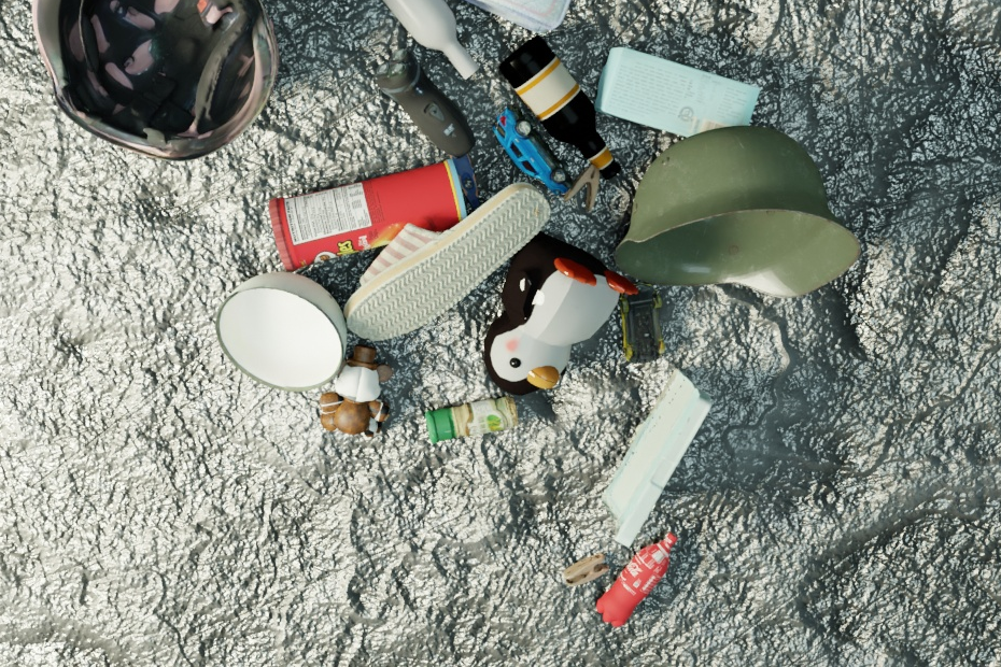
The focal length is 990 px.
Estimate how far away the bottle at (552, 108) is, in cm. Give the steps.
Edge pixels: (517, 48), (617, 173)
Physical size: about 18.4 cm
Apparent size = sqrt((617 - 517)^2 + (173 - 48)^2) = 160 px
Distance from the camera = focal length * physical size / apparent size = 990 * 18.4 / 160 = 113.8 cm
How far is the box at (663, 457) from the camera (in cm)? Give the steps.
Edge pixels: (699, 392), (615, 539)
Physical size: about 20.3 cm
Apparent size = sqrt((699 - 615)^2 + (539 - 392)^2) = 169 px
Distance from the camera = focal length * physical size / apparent size = 990 * 20.3 / 169 = 118.9 cm
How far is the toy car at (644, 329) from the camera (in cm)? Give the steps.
Edge pixels: (641, 289), (646, 362)
Physical size: about 8.9 cm
Apparent size = sqrt((646 - 641)^2 + (362 - 289)^2) = 73 px
Distance from the camera = focal length * physical size / apparent size = 990 * 8.9 / 73 = 120.7 cm
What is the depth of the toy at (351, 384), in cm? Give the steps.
Edge pixels: (356, 345), (355, 434)
Physical size: about 10.8 cm
Apparent size = sqrt((356 - 355)^2 + (434 - 345)^2) = 89 px
Distance from the camera = focal length * physical size / apparent size = 990 * 10.8 / 89 = 120.1 cm
